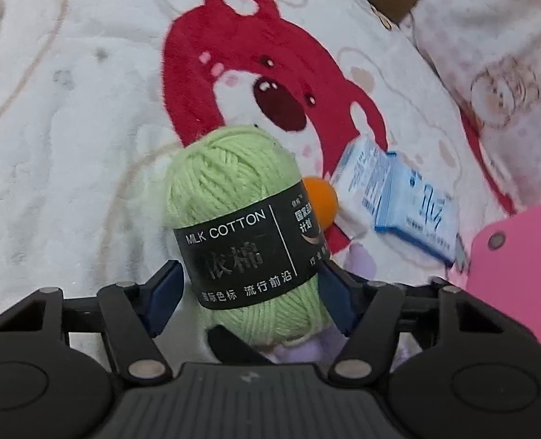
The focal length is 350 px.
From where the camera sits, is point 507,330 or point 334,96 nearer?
point 507,330

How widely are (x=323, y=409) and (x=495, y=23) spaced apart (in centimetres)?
54.2

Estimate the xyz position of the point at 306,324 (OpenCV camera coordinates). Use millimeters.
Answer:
(15, 45, 145)

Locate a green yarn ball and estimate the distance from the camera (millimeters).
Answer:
(234, 183), 139 millimeters

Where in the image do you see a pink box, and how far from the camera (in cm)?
(526, 272), 29.3 cm

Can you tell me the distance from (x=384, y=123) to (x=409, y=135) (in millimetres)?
43

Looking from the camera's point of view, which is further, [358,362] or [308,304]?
[308,304]

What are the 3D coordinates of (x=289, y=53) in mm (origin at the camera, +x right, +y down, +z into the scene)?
(19, -151, 295)

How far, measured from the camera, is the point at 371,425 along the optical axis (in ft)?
0.17

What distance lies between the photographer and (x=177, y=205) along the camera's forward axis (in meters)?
0.14

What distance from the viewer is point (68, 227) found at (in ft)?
0.52

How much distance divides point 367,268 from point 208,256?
5.55 inches

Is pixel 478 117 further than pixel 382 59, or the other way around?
pixel 478 117

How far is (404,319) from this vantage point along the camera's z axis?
0.09m

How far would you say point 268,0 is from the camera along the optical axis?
0.30 meters

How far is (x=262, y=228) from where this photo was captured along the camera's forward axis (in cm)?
13.7

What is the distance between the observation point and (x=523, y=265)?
30.1cm

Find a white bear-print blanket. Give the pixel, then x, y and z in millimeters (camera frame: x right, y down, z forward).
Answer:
[56,94], at (-127, -73, 171)

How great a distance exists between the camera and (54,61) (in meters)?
0.17

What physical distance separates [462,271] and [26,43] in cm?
46.5
